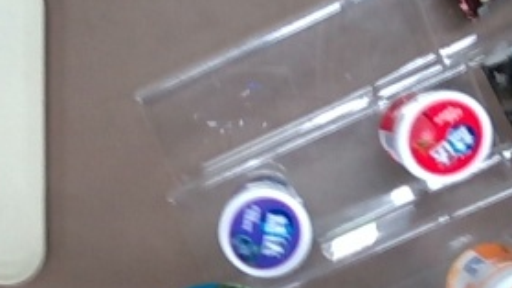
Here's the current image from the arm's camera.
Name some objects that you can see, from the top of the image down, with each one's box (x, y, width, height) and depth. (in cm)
- small white round container: [380, 90, 115, 99], 41.6 cm
- small white round container: [217, 174, 97, 105], 42.6 cm

